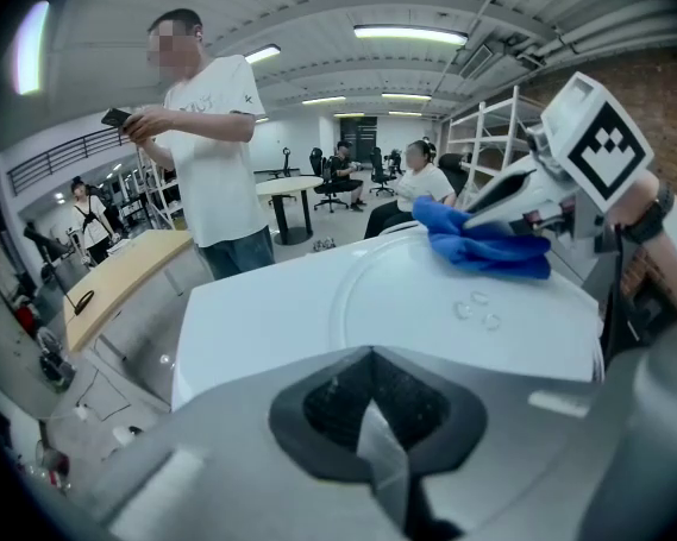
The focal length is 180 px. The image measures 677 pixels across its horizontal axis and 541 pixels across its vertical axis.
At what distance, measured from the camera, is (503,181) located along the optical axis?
14.0cm

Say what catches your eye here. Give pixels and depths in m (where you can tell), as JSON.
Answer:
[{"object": "cloth", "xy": [487, 244], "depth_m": 0.154}, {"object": "plate", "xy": [392, 302]}]

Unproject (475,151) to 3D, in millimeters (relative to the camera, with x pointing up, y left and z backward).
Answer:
(1728, -1941, -1798)

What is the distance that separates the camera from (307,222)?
93.22 inches

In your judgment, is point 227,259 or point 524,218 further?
point 227,259

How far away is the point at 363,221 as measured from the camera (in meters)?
2.759

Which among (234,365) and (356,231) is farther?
(356,231)

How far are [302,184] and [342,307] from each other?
6.877 ft

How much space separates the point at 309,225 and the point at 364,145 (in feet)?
15.386

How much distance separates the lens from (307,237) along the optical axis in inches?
94.03

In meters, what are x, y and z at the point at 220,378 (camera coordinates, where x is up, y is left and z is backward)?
(-0.079, 0.088, -0.112)

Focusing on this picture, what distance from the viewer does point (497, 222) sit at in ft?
0.460

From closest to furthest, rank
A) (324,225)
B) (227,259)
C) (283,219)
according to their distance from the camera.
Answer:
(227,259) < (283,219) < (324,225)

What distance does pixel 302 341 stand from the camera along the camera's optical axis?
0.438 ft

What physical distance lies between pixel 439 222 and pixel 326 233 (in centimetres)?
235.8

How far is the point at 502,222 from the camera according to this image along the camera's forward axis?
0.448ft

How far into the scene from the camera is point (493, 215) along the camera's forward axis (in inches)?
5.54

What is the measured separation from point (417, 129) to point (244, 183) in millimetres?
6413
